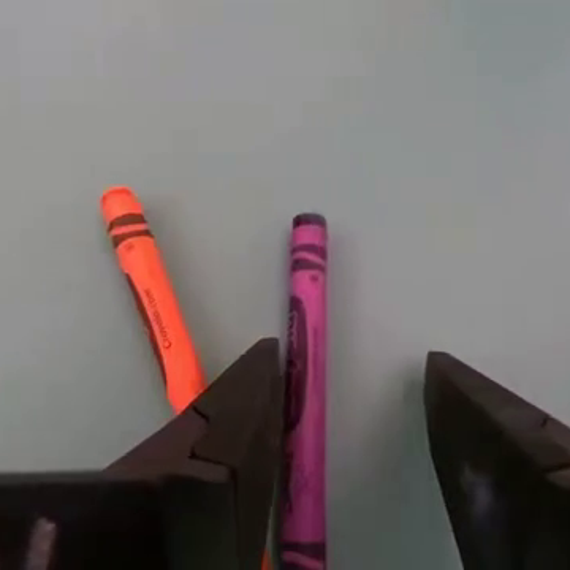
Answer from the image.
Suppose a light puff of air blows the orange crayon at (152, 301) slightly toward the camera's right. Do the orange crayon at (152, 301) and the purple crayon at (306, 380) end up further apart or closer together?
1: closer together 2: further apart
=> 1: closer together
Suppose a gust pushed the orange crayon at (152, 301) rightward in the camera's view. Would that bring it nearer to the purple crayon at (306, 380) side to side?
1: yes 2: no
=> 1: yes
